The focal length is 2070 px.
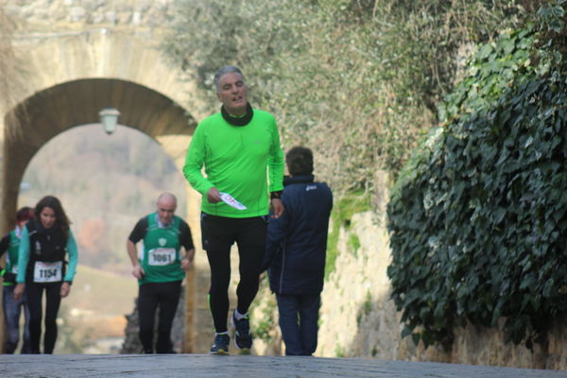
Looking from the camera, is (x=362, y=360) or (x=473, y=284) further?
(x=473, y=284)

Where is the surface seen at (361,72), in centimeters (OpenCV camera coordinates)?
(73, -110, 1945)

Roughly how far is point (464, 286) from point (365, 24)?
20.0 feet

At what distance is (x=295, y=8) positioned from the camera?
864 inches

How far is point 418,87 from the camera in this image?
62.2 ft

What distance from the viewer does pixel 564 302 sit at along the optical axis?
11.4 meters

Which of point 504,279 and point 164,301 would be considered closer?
point 504,279

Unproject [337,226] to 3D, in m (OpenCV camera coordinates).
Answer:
(0.65, 0.44, 24.59)

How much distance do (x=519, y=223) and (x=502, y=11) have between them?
440 cm

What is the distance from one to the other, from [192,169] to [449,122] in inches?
179

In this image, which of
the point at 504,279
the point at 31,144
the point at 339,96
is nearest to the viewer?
the point at 504,279

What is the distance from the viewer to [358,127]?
1989 cm

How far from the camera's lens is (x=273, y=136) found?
39.2 ft

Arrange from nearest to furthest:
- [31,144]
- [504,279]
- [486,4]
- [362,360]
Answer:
[362,360] → [504,279] → [486,4] → [31,144]

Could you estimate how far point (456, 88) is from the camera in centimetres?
1625

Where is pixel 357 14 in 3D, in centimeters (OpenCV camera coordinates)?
(71, -166, 1975)

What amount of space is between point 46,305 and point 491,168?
6.72m

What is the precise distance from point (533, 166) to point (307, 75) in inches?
363

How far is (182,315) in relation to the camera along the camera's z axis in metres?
41.1

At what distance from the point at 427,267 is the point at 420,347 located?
173cm

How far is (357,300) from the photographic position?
72.0ft

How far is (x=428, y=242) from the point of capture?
50.5 ft
